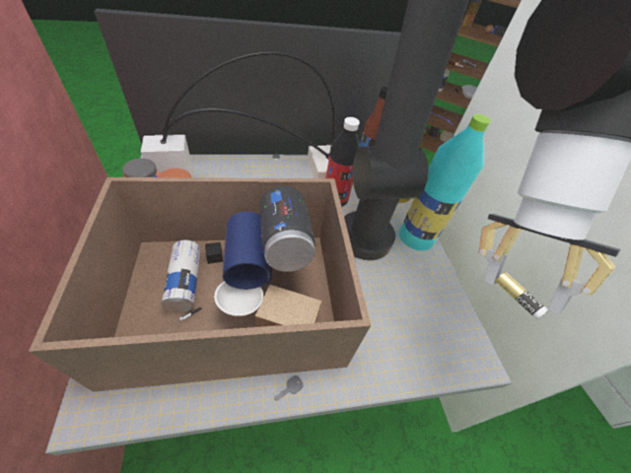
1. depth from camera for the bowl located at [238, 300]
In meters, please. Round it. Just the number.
0.55
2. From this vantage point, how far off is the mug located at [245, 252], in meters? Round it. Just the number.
0.50
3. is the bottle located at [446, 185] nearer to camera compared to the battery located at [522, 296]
no
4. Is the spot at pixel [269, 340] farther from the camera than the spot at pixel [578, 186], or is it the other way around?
spot at pixel [269, 340]
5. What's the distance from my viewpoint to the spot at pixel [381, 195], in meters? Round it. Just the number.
0.57
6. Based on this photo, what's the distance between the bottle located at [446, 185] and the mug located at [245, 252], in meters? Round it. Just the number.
0.39
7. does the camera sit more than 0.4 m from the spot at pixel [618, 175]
no
